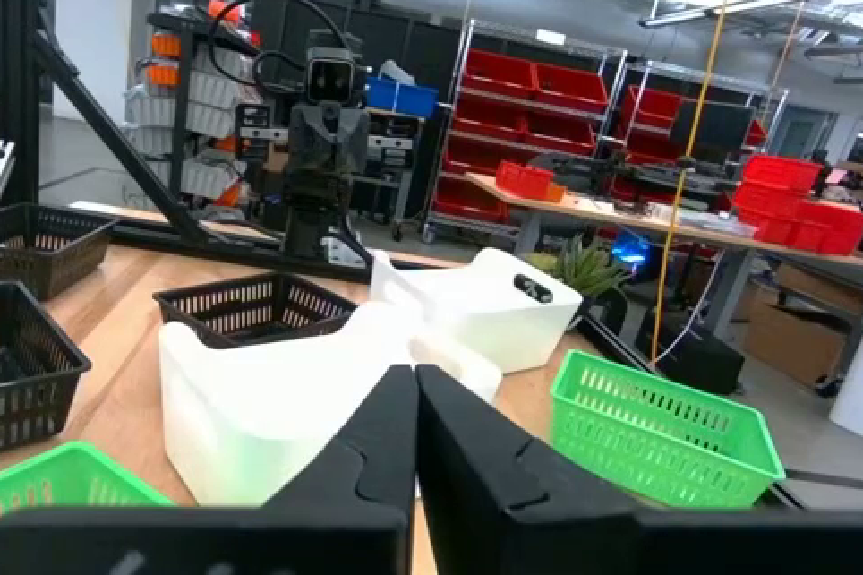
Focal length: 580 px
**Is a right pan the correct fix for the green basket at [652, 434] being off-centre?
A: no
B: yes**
B

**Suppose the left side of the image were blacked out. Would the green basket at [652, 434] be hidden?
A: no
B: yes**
A

